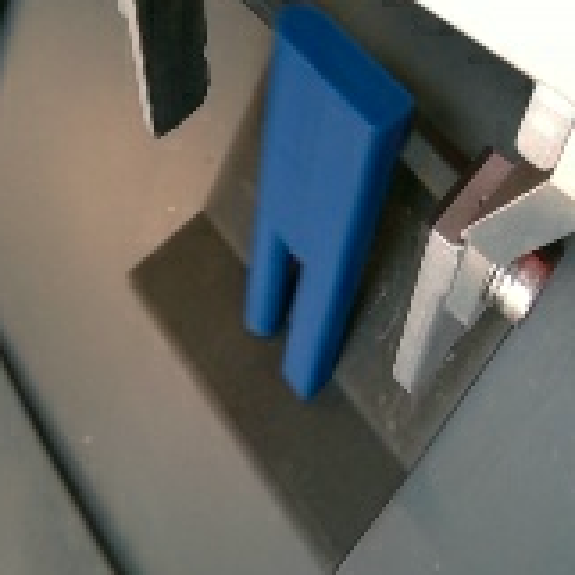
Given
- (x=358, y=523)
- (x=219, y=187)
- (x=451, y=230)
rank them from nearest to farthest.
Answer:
(x=451, y=230), (x=358, y=523), (x=219, y=187)

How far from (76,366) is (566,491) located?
0.240 m

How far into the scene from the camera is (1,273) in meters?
0.332

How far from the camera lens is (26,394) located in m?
0.326

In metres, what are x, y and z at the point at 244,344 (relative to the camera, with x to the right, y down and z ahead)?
(-0.017, 0.017, 0.219)

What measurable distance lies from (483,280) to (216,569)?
20.1cm

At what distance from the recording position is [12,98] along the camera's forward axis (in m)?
0.317

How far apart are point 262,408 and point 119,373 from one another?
0.110 meters

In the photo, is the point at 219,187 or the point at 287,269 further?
the point at 219,187

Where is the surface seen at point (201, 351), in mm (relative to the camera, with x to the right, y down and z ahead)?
(-34, 19, 215)

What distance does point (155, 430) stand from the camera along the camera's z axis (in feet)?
0.902

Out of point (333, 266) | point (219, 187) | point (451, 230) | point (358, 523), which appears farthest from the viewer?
point (219, 187)

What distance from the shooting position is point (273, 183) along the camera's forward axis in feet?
0.560

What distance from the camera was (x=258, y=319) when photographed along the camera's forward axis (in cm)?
21.4

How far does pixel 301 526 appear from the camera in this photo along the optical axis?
19.3cm

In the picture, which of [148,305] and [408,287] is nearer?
[408,287]

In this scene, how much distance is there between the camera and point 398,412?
0.671 feet

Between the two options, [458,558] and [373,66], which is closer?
[373,66]

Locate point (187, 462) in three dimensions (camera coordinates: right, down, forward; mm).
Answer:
(-49, 64, 266)

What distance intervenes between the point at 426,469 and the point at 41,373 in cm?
22.6

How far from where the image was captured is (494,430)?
7.67 inches

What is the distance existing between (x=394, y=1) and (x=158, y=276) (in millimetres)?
120

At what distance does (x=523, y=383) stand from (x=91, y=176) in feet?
0.715
